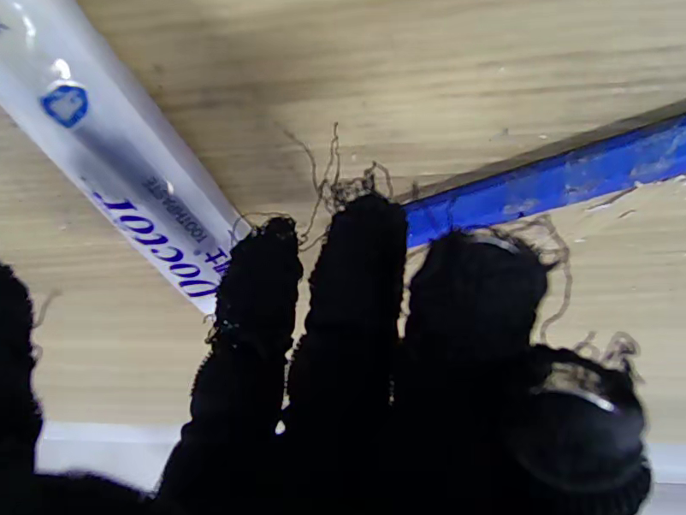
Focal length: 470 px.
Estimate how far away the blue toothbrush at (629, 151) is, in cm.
12.4
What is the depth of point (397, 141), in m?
0.135
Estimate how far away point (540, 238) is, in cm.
16.8
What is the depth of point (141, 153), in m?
0.115
